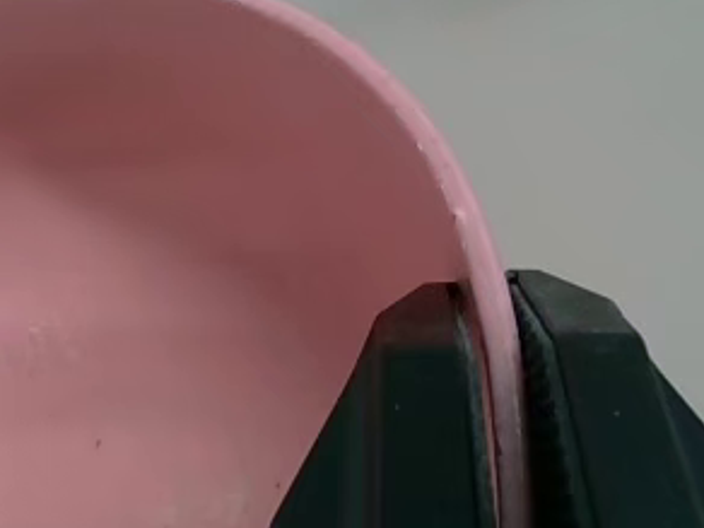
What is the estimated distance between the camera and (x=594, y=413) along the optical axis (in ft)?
0.222

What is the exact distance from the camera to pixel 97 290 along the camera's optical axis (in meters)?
0.146

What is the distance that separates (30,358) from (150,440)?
24mm

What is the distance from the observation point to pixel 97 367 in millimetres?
144

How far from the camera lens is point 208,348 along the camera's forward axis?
0.458 ft

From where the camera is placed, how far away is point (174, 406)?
139mm

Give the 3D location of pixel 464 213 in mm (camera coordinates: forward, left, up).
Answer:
(86, -10, 5)

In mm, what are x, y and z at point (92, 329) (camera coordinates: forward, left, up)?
(146, 39, -10)

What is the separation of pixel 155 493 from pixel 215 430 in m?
0.012

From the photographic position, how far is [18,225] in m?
0.147

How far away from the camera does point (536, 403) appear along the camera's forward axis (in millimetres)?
73

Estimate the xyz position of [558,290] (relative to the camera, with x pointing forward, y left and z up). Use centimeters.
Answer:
(8.2, -1.8, -0.2)

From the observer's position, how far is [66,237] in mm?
147

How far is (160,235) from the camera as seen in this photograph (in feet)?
0.467
